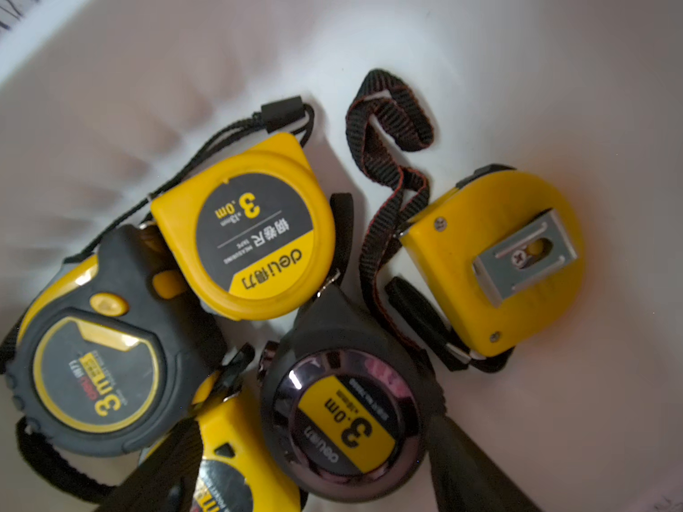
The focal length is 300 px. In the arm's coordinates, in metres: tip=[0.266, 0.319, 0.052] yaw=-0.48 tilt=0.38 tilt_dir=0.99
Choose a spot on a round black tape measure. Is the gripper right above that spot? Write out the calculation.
Round black tape measure: at (346, 420)
Going straight down, the gripper lands at: (316, 422)
Offset right in the image ≈ 0.010 m
Offset up in the image ≈ 0.001 m
Image right, in the arm's axes = (cos(yaw), sin(yaw)) = (cos(-0.48), sin(-0.48)) = (0.887, -0.462)
Image up, in the arm's axes = (-sin(yaw), cos(yaw)) = (0.462, 0.887)
Move = offset right × image right + offset up × image up = 0.010 × (0.887, -0.462) + 0.001 × (0.462, 0.887) = (0.009, -0.004) m
Goal = tip + move = (0.266, 0.319) + (0.009, -0.004) = (0.275, 0.315) m
Distance to move = √(0.009² + (-0.004)²) = 0.010 m
Lined up (within 0.02 m)? 0.010 < 0.02, so yes
